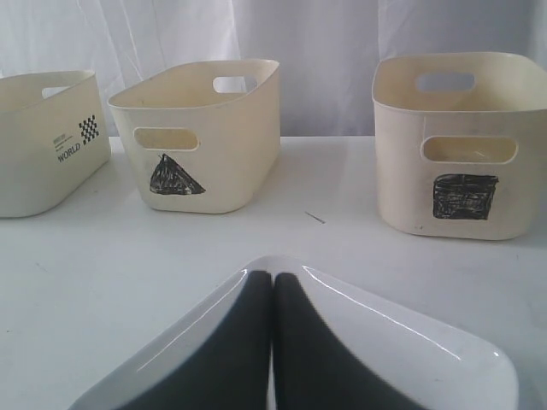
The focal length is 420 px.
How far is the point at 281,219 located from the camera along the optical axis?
52.9 cm

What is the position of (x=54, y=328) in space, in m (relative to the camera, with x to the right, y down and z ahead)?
(-0.206, 0.133, 0.402)

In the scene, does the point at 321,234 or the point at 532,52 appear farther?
the point at 532,52

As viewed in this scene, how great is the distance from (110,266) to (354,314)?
27.9cm

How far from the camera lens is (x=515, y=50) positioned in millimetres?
676

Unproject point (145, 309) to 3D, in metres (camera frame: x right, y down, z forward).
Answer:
(-0.123, 0.119, 0.411)

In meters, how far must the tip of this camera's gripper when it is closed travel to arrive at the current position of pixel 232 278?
0.31

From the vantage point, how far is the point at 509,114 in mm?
355

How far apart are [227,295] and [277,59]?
50.4cm

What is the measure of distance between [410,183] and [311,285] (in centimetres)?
14.6

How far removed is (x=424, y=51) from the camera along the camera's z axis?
2.287 feet

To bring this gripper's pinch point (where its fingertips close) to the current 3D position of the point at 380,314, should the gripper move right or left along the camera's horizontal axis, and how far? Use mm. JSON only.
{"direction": "right", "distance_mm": 95}

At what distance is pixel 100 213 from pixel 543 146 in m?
0.53

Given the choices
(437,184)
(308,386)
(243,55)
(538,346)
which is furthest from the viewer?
(243,55)

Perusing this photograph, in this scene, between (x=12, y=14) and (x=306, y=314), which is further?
(x=12, y=14)

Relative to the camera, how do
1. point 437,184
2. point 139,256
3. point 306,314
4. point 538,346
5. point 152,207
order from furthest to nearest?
point 152,207
point 139,256
point 437,184
point 538,346
point 306,314

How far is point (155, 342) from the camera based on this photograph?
1.159 ft

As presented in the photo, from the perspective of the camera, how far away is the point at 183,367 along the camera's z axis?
7.0 cm

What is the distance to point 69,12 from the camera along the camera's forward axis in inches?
33.02

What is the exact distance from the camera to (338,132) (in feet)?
2.67

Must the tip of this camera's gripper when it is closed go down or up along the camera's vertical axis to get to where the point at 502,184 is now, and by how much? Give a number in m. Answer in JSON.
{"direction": "up", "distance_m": 0.035}

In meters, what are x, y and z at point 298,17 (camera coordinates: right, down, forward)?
(0.045, -0.290, 0.722)

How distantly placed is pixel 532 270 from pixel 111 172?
61.5cm

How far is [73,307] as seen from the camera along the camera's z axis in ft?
1.39

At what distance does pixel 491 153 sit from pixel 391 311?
0.17 meters

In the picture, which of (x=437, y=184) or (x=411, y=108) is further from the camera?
(x=411, y=108)

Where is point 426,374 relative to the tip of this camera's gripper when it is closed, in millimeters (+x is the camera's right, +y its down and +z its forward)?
(115, 108, 197)
